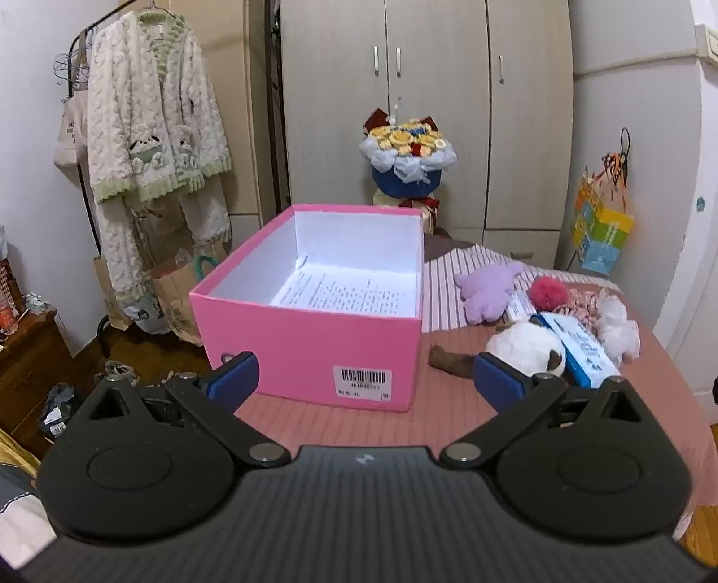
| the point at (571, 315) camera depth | 38 centimetres |
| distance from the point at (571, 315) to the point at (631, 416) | 37 centimetres |
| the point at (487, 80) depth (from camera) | 92 centimetres |
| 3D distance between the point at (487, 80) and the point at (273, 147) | 84 centimetres |
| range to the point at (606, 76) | 72 centimetres |
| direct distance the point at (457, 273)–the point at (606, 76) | 93 centimetres |
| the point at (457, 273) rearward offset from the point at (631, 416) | 45 centimetres |
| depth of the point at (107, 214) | 74 centimetres |
